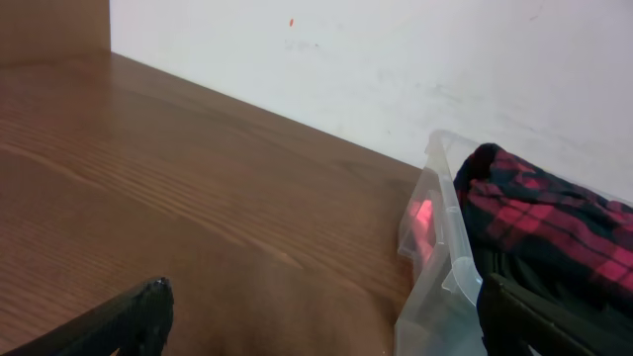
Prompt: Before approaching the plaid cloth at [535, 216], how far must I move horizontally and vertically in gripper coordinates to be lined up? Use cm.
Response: Move the gripper 17.6 centimetres to the right and 6.9 centimetres down.

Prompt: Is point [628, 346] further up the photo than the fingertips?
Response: No.

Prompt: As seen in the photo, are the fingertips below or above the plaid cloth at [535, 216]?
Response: The fingertips appear below the plaid cloth at [535, 216] in the photo.

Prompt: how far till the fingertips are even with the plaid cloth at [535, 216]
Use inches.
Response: I'd say 5.8 inches.

